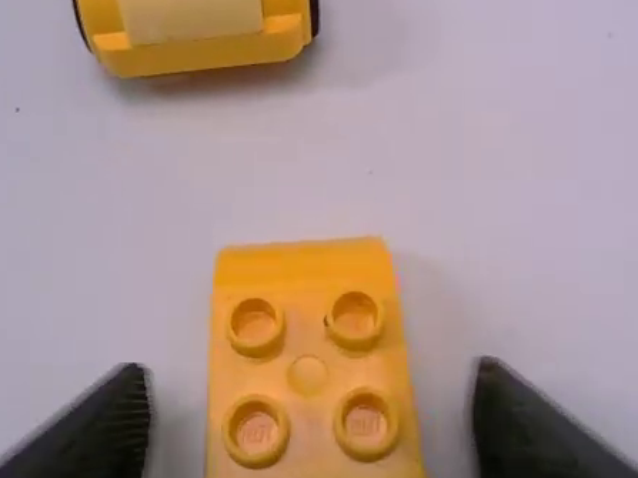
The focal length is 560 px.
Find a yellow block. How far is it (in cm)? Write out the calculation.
Pixel: (311, 435)
Edges: (209, 380), (408, 380)
Size in the image = 408 - 209 = 199 px
True size ~ 3.0 cm
Distance from the camera = focal length * true size / size in the image = 560 * 3.0 / 199 = 8.4 cm
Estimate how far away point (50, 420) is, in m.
0.105
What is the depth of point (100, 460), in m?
0.072
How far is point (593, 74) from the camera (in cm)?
14.8
